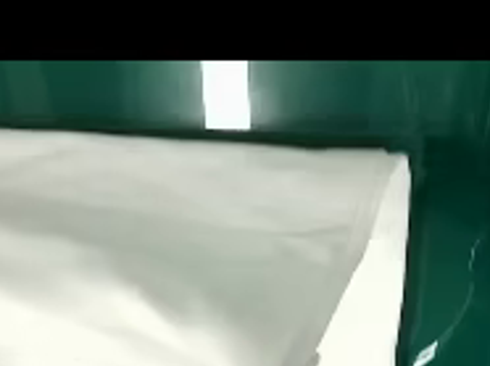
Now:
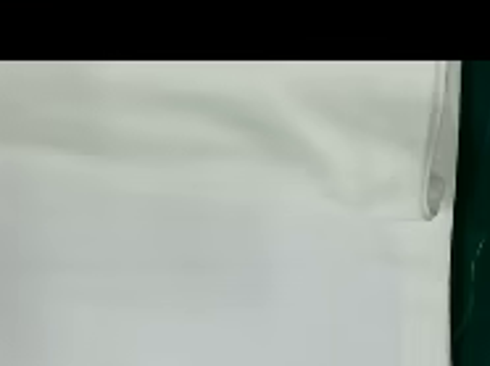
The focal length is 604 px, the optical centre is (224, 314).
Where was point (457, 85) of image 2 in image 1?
[395, 347]
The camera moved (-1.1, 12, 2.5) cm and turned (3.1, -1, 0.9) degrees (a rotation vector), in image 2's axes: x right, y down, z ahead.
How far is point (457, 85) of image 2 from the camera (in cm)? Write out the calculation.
Match in image 1: (395, 347)
Lens distortion: small
Without the rotation = (395, 347) rotated by (-3.1, 1, -0.9) degrees = (408, 377)
Shift in y = 377 − 85 = 292 px
Pixels from centre = 377 − 314 = 63 px
Depth = (focal length × move down − pixels from centre × move ahead) ÷ shift = (604 × 12 − 63 × 2.5) ÷ 292 = (7248 − 157.5) ÷ 292 = 7090.5 ÷ 292 = 24.3 cm
